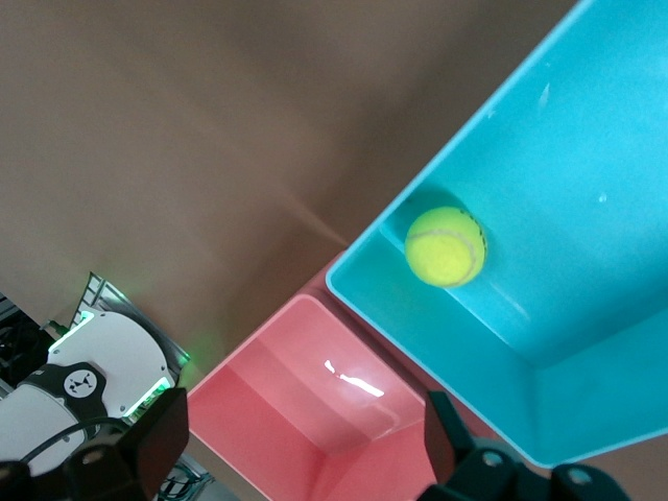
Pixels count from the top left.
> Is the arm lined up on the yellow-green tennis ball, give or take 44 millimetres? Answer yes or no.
no
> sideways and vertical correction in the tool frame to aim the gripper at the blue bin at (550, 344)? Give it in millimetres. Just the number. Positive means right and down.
[211, 50]
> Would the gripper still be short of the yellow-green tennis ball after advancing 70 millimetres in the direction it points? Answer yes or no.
yes
